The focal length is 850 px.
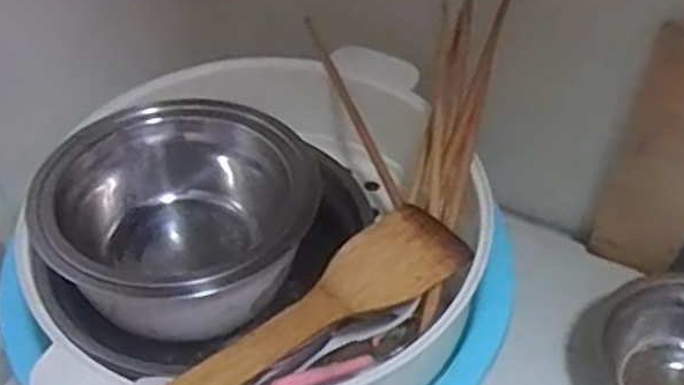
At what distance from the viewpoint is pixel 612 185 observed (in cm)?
62.1

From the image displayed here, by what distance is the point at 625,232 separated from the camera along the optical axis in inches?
25.19

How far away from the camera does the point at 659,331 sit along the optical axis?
596 mm

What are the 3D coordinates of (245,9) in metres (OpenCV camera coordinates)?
(-0.090, -0.166, 0.778)

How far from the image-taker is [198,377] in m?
0.42

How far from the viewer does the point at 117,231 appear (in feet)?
1.75

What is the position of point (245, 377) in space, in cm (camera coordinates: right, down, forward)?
(-5.0, 9.6, 42.8)

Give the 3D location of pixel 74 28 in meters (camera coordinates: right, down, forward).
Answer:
(-0.200, -0.122, 0.620)

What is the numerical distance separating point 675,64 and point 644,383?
21.9 cm

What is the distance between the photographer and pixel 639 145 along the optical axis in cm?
59.6

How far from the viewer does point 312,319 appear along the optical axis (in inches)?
18.04

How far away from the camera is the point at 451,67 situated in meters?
0.57

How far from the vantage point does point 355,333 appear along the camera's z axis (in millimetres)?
498
